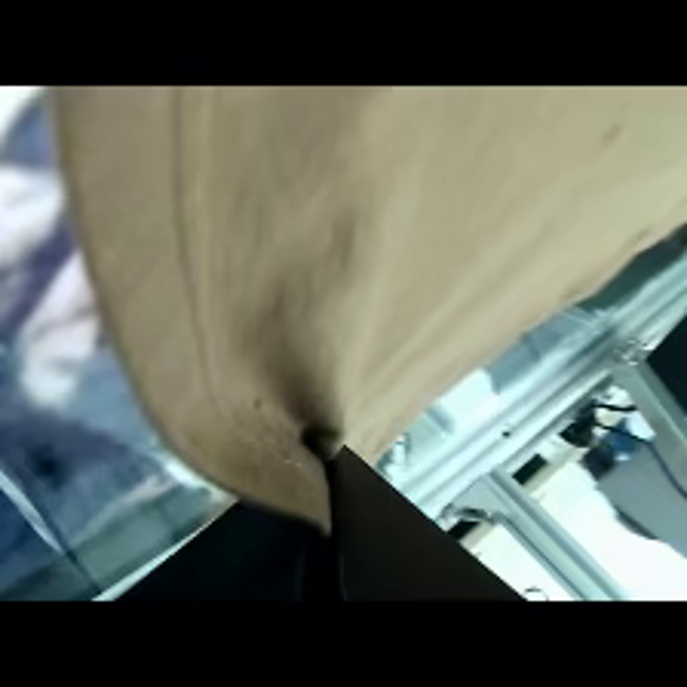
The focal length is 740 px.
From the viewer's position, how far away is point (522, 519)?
0.490m

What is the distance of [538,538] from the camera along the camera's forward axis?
488mm

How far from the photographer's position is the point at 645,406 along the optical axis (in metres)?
0.545

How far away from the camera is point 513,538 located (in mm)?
493

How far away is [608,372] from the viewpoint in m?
0.567

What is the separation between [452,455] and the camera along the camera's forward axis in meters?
0.433

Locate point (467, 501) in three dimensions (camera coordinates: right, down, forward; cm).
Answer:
(10.0, 10.0, 50.2)

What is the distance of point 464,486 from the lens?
49.0cm

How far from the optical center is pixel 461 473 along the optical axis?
0.461 m

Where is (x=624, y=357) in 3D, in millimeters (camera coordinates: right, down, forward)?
(231, 2, 560)

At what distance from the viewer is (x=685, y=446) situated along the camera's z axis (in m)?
0.531
